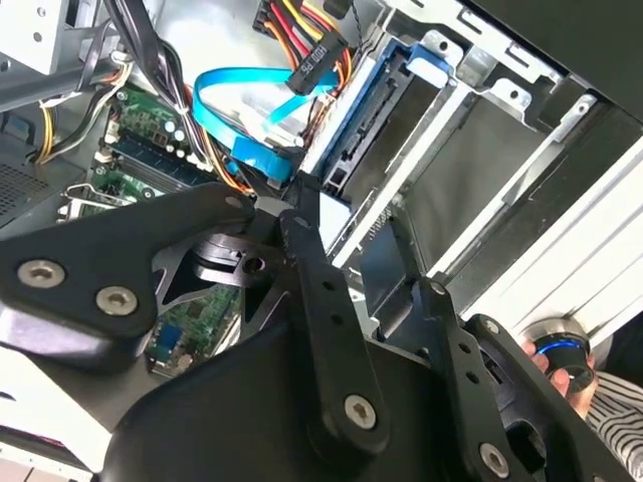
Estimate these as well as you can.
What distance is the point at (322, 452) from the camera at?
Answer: 6.0 cm
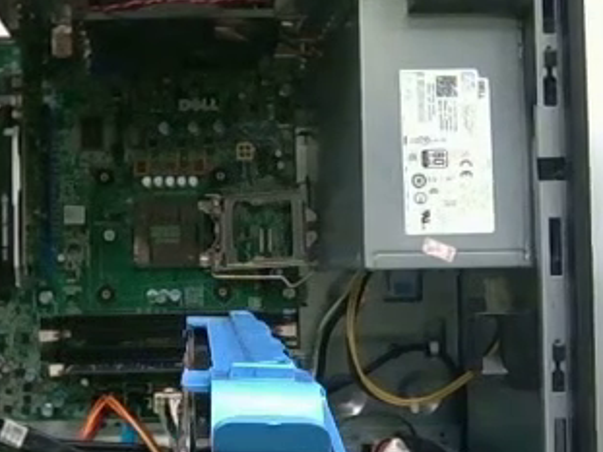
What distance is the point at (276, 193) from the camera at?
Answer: 49.2 cm
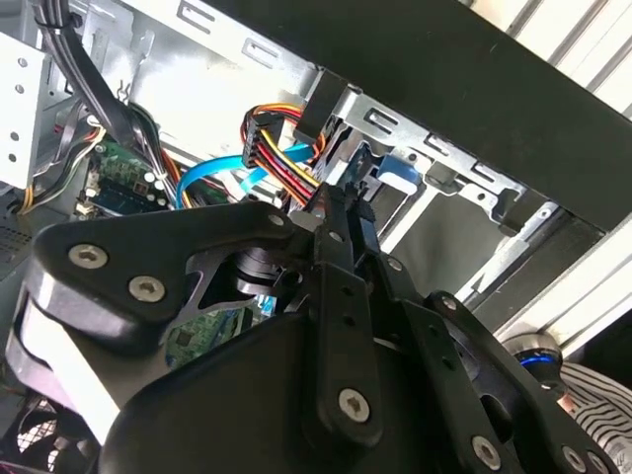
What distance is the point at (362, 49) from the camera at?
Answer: 12.1 cm
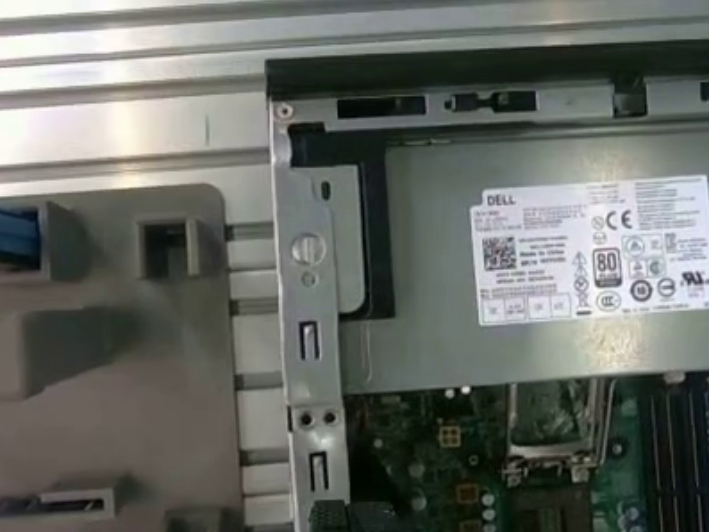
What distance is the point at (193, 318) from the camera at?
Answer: 36.6 cm
